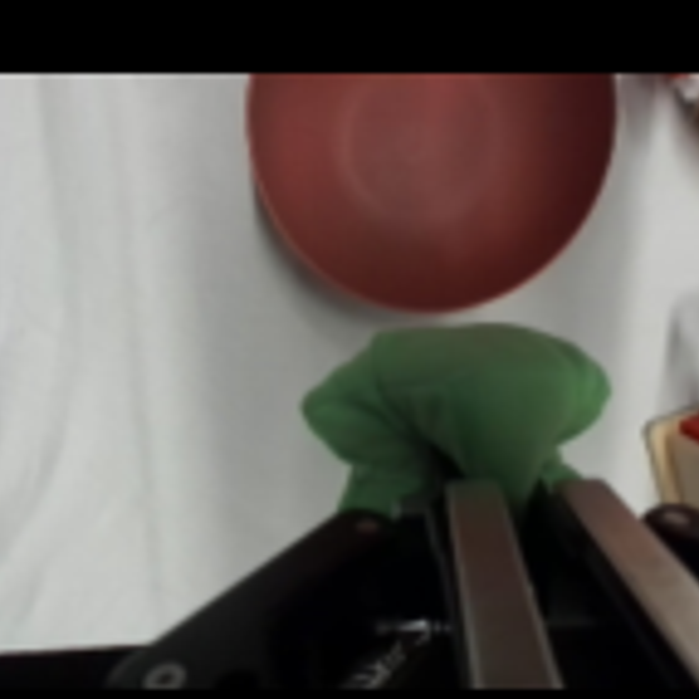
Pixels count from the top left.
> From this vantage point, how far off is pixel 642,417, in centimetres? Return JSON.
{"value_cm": 37.5}
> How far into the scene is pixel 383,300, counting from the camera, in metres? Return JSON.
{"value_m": 0.297}
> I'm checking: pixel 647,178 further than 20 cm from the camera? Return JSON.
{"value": true}
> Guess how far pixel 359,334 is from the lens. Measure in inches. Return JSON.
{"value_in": 14.1}
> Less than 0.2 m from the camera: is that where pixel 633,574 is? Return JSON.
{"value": true}
